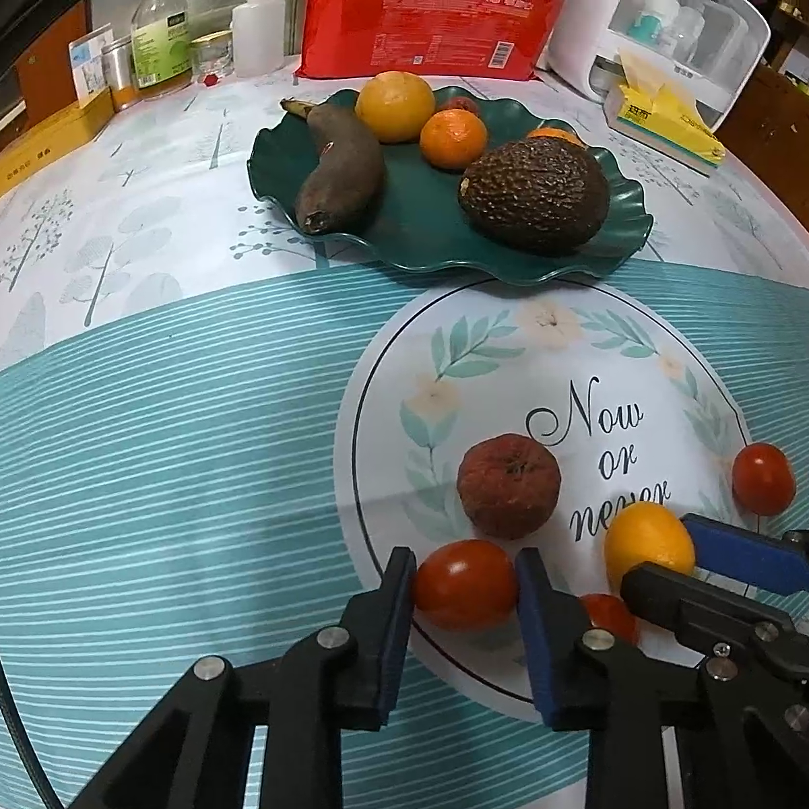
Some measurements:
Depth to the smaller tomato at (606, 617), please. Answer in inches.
It's 4.5 in away.
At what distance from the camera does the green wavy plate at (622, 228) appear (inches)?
It's about 7.8 in away.
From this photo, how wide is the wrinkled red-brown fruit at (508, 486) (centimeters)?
Looks like 3.2 cm.
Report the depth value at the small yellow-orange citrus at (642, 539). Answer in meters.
Around 0.125 m.
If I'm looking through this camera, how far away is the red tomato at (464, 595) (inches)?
Depth: 4.2 in.
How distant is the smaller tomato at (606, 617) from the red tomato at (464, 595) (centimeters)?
The distance is about 4.6 cm.
